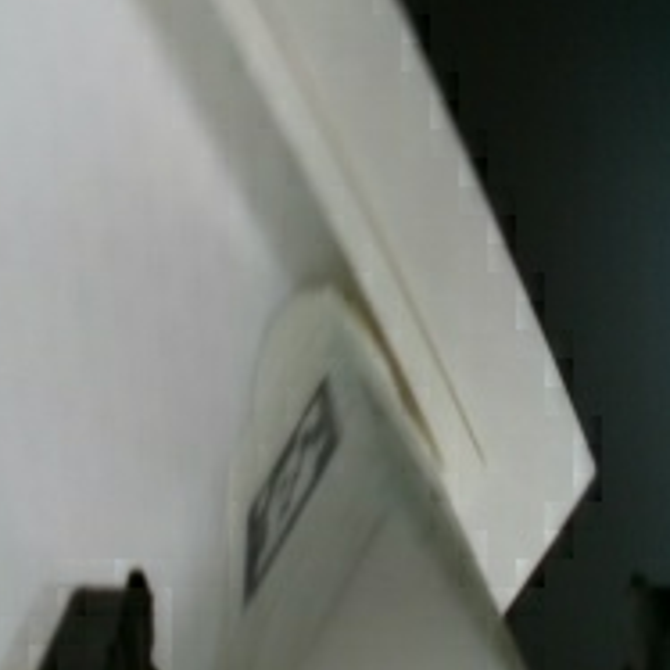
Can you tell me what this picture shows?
It's a blurry close-up of pale, whitish surfaces, including a long angled piece with a pointed corner and a round-ended piece with a dark marking, beside a dark area.

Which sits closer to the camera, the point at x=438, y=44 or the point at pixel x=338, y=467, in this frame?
Looks like the point at pixel x=338, y=467.

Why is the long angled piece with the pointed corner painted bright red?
It isn't red; it's a pale, whitish colour.

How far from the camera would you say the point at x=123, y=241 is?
About 0.139 meters.

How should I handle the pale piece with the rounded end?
Approach it slowly and hold it gently by its sides, since it sits right up against the long angled piece.

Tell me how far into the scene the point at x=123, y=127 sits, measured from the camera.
Its depth is about 0.136 meters.

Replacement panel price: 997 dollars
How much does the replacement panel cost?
The replacement panel costs 997 dollars.

